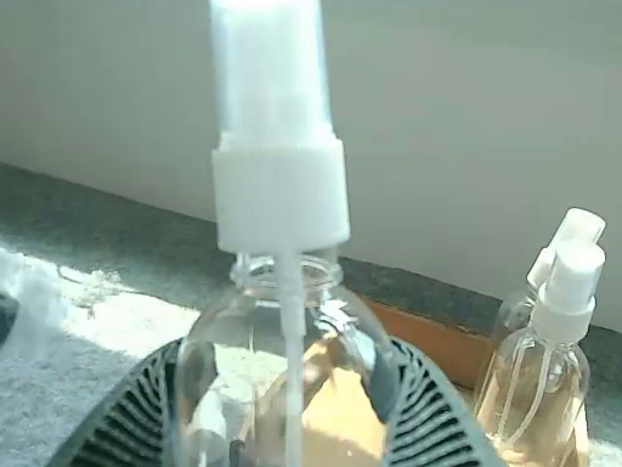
Between the spot at pixel (351, 397) and the bottle @ (277, 412), the distance is 0.6 inches.
The bottle @ (277, 412) is at a depth of 3.9 inches.
Seen from the camera, the spot at pixel (420, 248) lies at a depth of 18.9 inches.
From the viewpoint of this photo, the spot at pixel (351, 397) is 4.0 inches away.
Of the spot at pixel (201, 71) and the spot at pixel (352, 377), the one farther from the camera is the spot at pixel (201, 71).
distance from the spot at pixel (485, 363) to the spot at pixel (63, 211) is roughly 16.2 inches
The camera sees the spot at pixel (480, 48) at a depth of 15.9 inches.
The spot at pixel (485, 363) lies at roughly 13.1 inches from the camera.
